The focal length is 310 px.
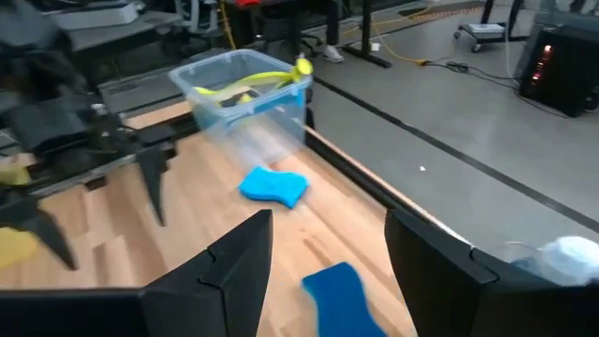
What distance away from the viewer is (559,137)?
200.3 centimetres

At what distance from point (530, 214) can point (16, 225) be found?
190.8 cm

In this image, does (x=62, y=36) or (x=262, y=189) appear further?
(x=262, y=189)

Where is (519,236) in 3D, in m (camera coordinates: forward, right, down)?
(1.427, 1.051, 0.325)

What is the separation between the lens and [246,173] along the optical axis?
576 millimetres

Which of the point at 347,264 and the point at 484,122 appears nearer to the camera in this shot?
the point at 347,264

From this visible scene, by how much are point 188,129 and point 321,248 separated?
0.44 m

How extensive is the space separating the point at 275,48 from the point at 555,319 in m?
3.30

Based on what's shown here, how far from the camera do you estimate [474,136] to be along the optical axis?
2.09 metres

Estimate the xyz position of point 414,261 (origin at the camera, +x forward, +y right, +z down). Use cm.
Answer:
(8.3, 3.2, 2.6)

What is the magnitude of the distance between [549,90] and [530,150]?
2.440 ft

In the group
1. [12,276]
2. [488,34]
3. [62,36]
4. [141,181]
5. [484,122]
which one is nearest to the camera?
[62,36]

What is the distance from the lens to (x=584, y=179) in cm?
168.2

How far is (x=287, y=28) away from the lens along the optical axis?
291.7 centimetres

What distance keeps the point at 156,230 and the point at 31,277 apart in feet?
0.55

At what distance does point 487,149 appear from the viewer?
6.453 ft

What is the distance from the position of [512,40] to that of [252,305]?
402.6cm

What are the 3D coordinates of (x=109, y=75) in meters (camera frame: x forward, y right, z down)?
(3.167, -1.969, -0.959)

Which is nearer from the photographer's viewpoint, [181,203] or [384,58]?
[181,203]

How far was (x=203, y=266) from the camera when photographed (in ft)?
0.21

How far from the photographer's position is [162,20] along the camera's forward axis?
1.05 meters

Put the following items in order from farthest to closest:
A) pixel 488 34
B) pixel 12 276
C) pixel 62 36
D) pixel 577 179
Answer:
pixel 488 34
pixel 577 179
pixel 12 276
pixel 62 36

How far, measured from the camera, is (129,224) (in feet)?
1.63
